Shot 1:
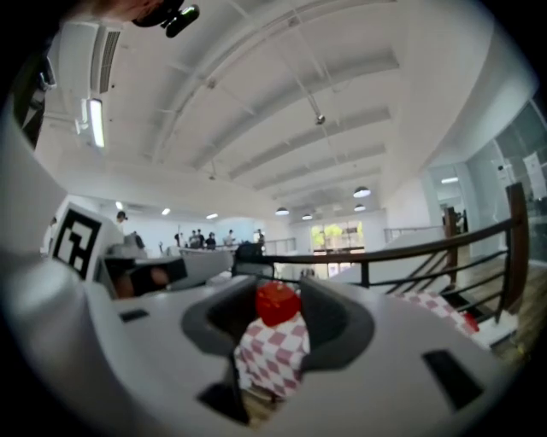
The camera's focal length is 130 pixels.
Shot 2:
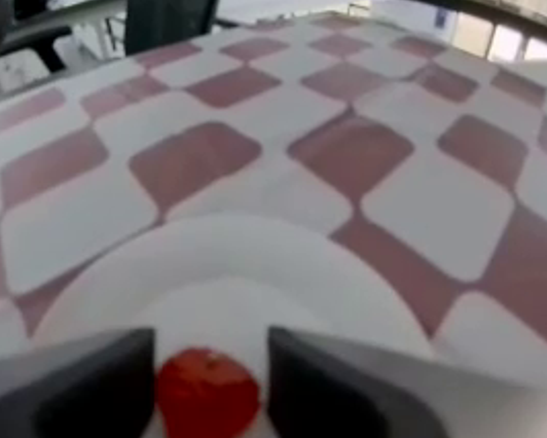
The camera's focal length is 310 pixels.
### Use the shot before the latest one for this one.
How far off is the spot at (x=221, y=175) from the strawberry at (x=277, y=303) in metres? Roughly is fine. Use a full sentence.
Going straight from the strawberry at (x=277, y=303) to the spot at (x=221, y=175) covers 5.3 meters.

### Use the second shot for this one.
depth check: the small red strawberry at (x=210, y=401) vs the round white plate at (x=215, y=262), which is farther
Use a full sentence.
Ranking the small red strawberry at (x=210, y=401) and the round white plate at (x=215, y=262) by depth, the farther comes out as the round white plate.

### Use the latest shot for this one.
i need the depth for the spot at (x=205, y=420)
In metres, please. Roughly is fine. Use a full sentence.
From where the picture was taken, the spot at (x=205, y=420) is about 0.1 meters away.

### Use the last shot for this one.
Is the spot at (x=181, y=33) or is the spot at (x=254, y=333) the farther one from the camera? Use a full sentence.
Of the spot at (x=181, y=33) and the spot at (x=254, y=333), the more remote from the camera is the spot at (x=181, y=33).

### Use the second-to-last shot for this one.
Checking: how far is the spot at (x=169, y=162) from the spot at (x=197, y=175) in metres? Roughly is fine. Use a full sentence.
The segment joining the spot at (x=169, y=162) and the spot at (x=197, y=175) has a length of 1.1 meters.

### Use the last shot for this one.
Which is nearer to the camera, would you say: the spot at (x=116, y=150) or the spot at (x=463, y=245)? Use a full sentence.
Of the spot at (x=116, y=150) and the spot at (x=463, y=245), the shallower in depth is the spot at (x=463, y=245).

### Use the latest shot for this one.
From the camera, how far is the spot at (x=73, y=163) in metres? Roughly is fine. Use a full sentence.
The distance from the camera to the spot at (x=73, y=163) is 0.2 meters.

